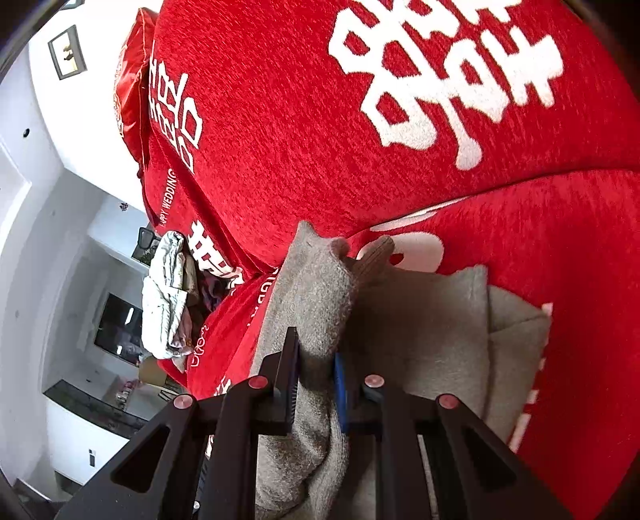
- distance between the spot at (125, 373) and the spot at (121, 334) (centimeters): 85.1
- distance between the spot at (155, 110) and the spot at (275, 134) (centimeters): 35.3
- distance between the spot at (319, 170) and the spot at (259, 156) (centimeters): 9.4
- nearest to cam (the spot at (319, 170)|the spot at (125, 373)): spot at (319, 170)
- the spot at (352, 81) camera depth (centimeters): 15.9
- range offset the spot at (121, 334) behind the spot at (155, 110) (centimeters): 323.6
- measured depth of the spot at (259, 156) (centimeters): 29.3
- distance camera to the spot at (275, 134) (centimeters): 25.1
